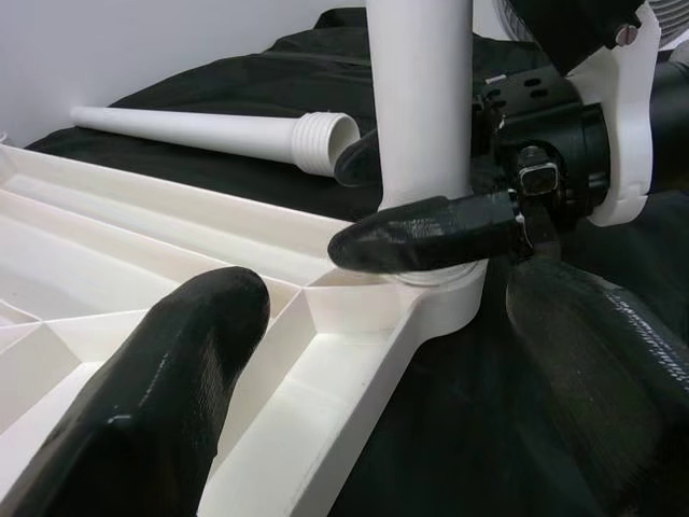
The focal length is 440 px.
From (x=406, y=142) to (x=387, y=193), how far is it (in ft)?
0.080

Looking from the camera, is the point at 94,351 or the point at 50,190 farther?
the point at 50,190

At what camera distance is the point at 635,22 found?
0.377 feet

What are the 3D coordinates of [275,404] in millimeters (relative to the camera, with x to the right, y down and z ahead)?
(-29, 60, 178)

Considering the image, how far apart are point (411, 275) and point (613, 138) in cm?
8.3

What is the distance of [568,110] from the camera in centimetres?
14.6

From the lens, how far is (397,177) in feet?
0.523

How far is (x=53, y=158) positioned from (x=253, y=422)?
0.270 metres

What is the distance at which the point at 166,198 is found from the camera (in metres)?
0.270

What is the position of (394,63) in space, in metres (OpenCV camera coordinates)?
(0.015, -0.062, 0.139)

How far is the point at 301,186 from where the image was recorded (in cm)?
32.0

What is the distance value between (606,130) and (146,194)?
25.1 cm

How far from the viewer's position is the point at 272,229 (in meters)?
0.233

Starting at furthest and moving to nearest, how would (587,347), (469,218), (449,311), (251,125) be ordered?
(251,125), (449,311), (469,218), (587,347)

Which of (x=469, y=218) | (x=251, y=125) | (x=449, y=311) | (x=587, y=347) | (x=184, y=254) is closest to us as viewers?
(x=587, y=347)

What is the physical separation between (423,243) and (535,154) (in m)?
0.049

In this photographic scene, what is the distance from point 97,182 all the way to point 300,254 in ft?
0.566

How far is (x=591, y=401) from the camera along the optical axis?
7.0 centimetres

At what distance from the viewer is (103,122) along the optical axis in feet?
1.448

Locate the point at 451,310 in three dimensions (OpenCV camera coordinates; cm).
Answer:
(4.4, 2.3, 18.5)

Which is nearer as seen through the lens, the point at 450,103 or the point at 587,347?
the point at 587,347

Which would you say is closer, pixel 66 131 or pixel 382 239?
pixel 382 239

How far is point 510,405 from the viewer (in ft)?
0.588
